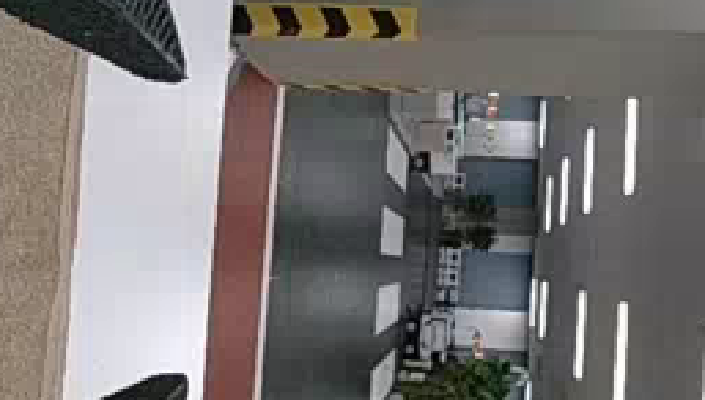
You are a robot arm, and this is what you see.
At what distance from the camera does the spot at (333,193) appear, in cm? 451.2 cm
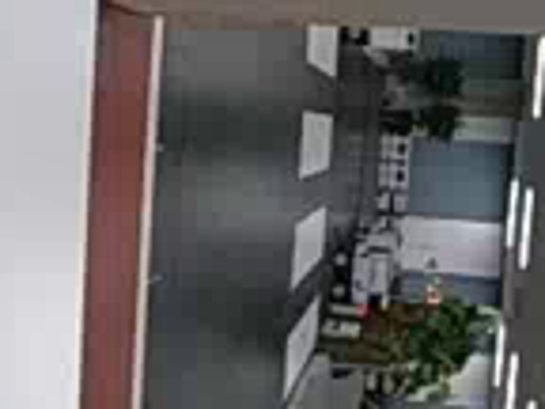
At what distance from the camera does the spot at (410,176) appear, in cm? 1234.0 cm
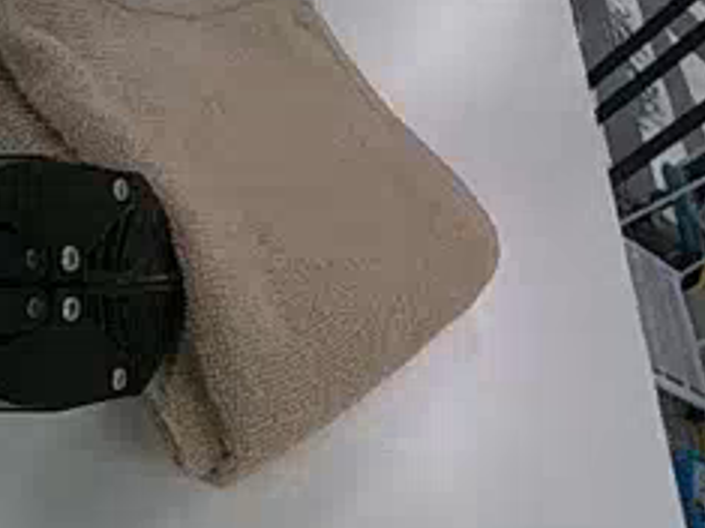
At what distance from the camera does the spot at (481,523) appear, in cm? 27.4 cm
